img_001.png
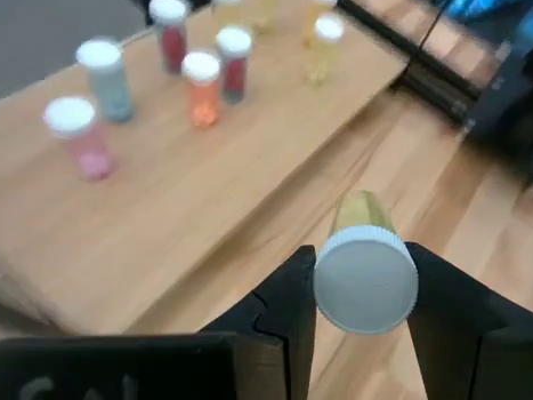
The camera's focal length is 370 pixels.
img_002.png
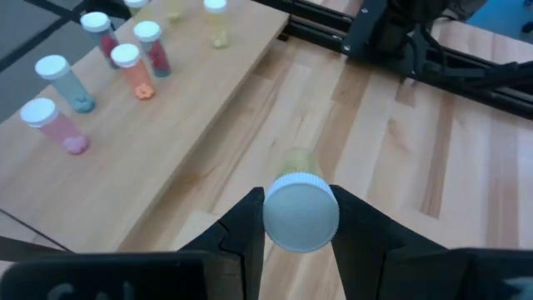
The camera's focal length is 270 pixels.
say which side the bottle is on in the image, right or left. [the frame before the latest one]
Left.

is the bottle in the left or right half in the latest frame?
Left.

